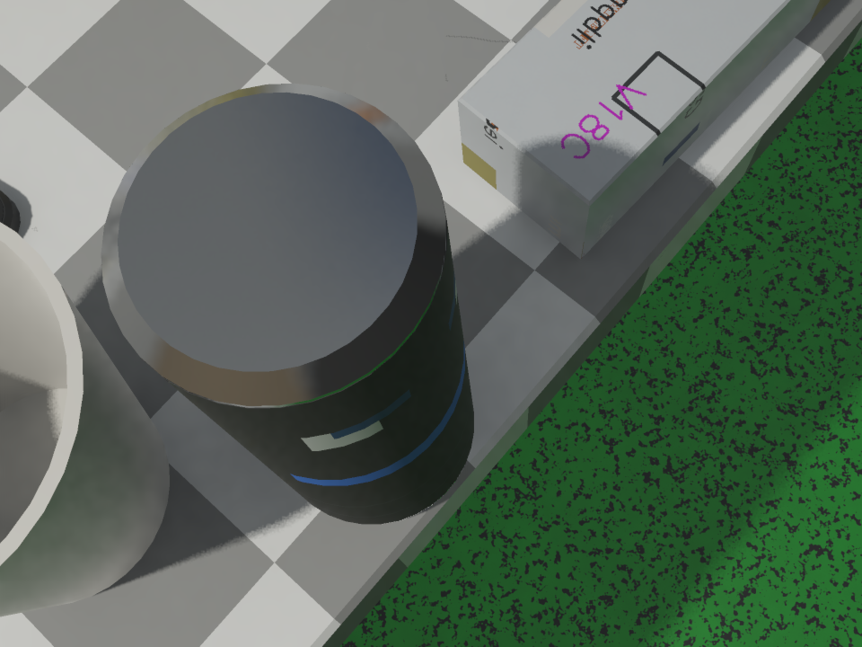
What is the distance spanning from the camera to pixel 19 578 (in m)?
0.199

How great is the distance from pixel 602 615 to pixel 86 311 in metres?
0.779

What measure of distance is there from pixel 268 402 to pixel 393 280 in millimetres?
25

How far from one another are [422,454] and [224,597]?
87 mm

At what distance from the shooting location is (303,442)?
6.87 inches

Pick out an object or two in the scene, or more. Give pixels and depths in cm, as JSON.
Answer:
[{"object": "can", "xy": [301, 293], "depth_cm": 15.2}]

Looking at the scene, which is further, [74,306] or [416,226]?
[74,306]

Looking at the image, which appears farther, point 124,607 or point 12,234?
point 124,607

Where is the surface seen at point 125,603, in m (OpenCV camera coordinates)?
(-0.079, 0.073, 0.273)

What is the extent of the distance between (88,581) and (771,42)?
22.7 centimetres

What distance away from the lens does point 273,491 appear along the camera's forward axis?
10.98 inches

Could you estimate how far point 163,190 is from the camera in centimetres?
15.9

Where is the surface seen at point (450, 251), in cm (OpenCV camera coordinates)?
(0.3, -1.2, 16.7)

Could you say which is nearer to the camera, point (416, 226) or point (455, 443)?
point (416, 226)

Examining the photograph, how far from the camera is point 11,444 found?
284 millimetres

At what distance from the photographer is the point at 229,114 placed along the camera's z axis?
16.2 centimetres

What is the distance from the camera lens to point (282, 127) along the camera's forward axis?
161 millimetres

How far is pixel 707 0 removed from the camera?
0.275 metres
